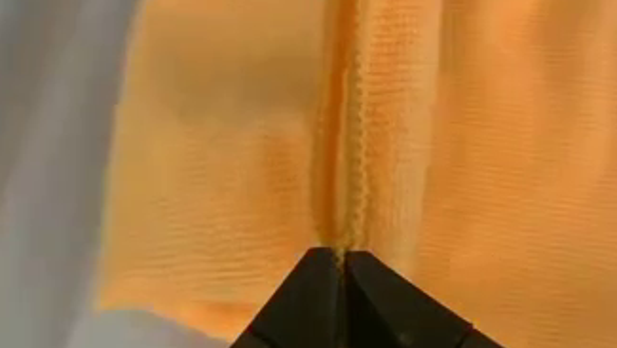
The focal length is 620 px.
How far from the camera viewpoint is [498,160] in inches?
7.61

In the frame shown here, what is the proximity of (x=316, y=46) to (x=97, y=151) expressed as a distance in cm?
10.8

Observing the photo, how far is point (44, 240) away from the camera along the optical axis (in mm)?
220

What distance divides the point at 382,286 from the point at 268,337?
0.075 ft

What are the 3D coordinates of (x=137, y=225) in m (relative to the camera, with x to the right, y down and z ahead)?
(-0.044, 0.013, 0.157)

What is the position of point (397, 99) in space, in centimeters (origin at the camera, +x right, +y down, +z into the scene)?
(2.1, -1.8, 14.7)

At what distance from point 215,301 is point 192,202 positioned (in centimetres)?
2.5

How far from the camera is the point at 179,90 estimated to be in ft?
0.54

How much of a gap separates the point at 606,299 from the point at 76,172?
180 millimetres

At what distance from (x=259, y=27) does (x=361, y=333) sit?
0.10 meters

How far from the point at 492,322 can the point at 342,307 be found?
4.25 inches

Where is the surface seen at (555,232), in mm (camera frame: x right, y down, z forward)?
(74, 18, 186)

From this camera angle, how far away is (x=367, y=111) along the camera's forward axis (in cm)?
14.1

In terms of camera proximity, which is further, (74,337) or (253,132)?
(74,337)

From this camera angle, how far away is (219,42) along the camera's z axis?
166mm

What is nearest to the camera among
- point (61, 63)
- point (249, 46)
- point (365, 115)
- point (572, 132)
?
point (365, 115)

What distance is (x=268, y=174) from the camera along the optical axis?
14.4 centimetres

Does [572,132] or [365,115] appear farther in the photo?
[572,132]

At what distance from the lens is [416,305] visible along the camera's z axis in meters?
0.08

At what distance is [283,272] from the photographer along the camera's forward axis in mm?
136

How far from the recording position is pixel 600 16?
0.656 feet

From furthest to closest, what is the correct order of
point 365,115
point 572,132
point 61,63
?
1. point 61,63
2. point 572,132
3. point 365,115

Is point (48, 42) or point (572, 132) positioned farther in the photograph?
point (48, 42)
